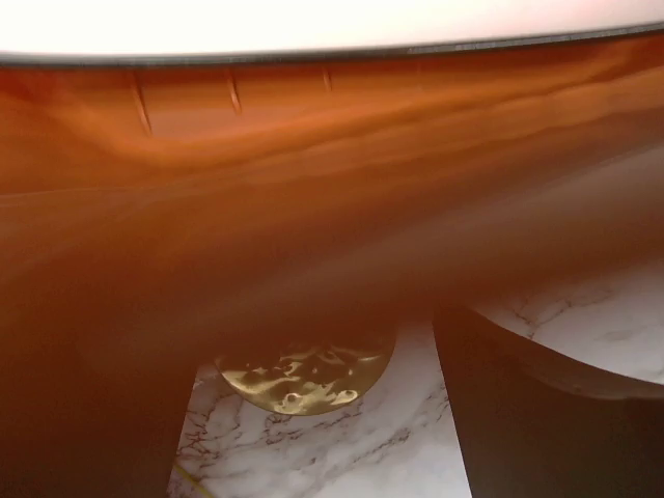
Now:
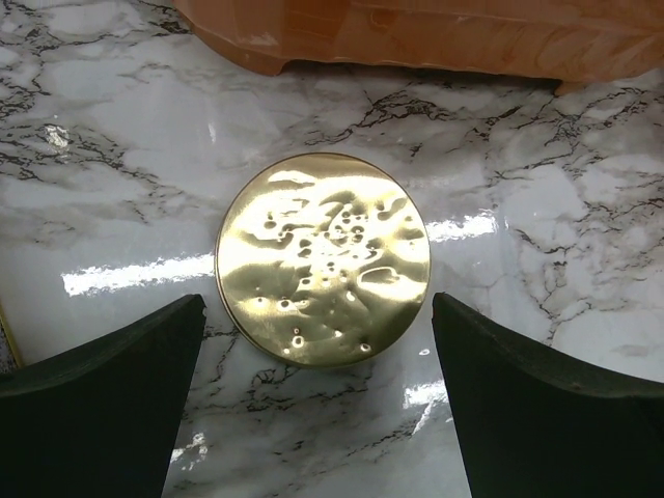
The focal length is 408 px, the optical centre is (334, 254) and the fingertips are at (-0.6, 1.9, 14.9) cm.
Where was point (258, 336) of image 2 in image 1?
[257, 401]
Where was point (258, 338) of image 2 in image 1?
[257, 402]
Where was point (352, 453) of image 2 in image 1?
[357, 460]
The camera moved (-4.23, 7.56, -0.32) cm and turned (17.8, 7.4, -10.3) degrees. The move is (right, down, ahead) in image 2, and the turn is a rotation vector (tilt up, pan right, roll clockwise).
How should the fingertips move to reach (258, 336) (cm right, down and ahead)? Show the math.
In image 1: (257, 401)
Lens distortion: small
Without the rotation = (257, 401) rotated by (-17.8, -7.4, 10.3) degrees = (136, 552)
Shift in y = 552 - 336 = 216 px
Pixels from centre = 552 - 254 = 298 px
Depth = (focal length · move down - pixels from centre · move ahead) / shift = (408 · 7.56 - 298 · (-0.32)) / 216 = (3084.48 - (-95.36)) / 216 = 3179.84 / 216 = 14.7 cm
Right of the camera = (x - centre x) · depth / focal length = (258 - 334) · 14.7 / 408 = -2.7 cm
Down from the camera = (y - centre y) · depth / focal length = (336 - 254) · 14.7 / 408 = 3.0 cm
Offset = (right, down, depth) - fingertips = (-2.7, 3.0, 14.7) - (-0.6, 1.9, 14.9) = (-2.1, 1.1, -0.2) cm
Would the fingertips close on that exact spot? maybe
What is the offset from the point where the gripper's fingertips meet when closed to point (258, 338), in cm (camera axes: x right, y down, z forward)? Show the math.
In image 1: (257, 402)
Lens distortion: small
Without the rotation = (257, 402) rotated by (-17.8, -7.4, 10.3) degrees = (136, 553)
Shift in y = 553 - 338 = 215 px
Pixels from centre = 553 - 254 = 299 px
Depth = (focal length · move down - pixels from centre · move ahead) / shift = (408 · 7.56 - 299 · (-0.32)) / 215 = (3084.48 - (-95.68)) / 215 = 3180.16 / 215 = 14.8 cm
Right of the camera = (x - centre x) · depth / focal length = (258 - 334) · 14.8 / 408 = -2.8 cm
Down from the camera = (y - centre y) · depth / focal length = (338 - 254) · 14.8 / 408 = 3.0 cm
Offset = (right, down, depth) - fingertips = (-2.8, 3.0, 14.8) - (-0.6, 1.9, 14.9) = (-2.2, 1.1, -0.1) cm
Would the fingertips close on that exact spot? maybe
